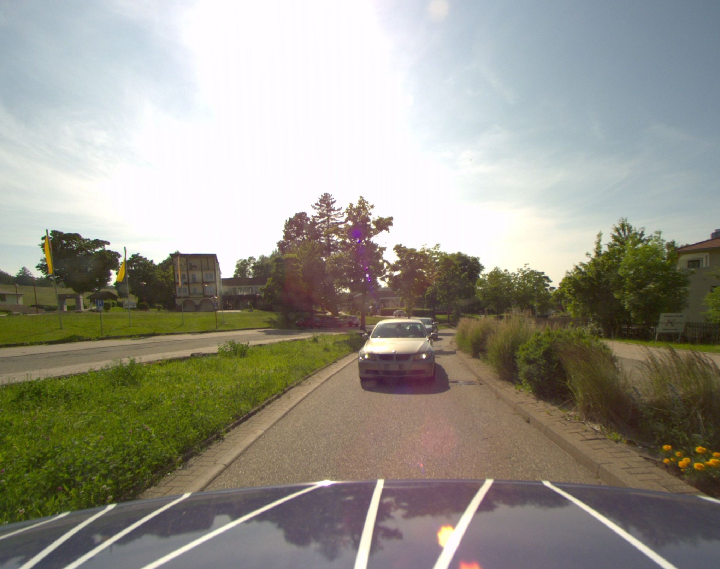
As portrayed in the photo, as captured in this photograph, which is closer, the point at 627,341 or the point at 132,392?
the point at 132,392

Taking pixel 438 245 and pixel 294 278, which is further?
pixel 438 245

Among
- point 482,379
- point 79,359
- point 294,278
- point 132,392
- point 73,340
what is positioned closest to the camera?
point 132,392

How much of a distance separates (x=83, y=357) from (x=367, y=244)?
14.9m

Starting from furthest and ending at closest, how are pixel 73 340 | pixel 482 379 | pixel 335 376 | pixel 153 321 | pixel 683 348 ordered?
1. pixel 153 321
2. pixel 73 340
3. pixel 683 348
4. pixel 335 376
5. pixel 482 379

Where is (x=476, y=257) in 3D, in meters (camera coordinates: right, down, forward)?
(29.12, -6.59, 79.09)

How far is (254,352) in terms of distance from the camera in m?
11.4

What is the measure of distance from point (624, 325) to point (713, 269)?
924 inches

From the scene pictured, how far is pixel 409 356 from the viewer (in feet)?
24.2

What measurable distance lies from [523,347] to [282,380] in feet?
17.1

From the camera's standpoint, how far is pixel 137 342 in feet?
74.5

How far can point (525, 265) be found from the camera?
77.4 m

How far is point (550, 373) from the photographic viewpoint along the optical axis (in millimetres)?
4703

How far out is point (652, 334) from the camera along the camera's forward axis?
1437 cm

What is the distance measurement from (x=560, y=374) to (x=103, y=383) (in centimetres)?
709

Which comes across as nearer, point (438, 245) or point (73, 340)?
point (73, 340)

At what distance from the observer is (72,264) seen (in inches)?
2944

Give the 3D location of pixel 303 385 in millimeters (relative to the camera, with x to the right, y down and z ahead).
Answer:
(-1274, 2331, 7295)

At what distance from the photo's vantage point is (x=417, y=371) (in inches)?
285

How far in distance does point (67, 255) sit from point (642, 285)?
94607 mm

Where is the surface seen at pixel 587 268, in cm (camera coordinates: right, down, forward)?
(1220, -85, 1654)

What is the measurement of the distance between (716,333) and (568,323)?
766 cm

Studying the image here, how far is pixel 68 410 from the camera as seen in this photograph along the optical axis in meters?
4.47
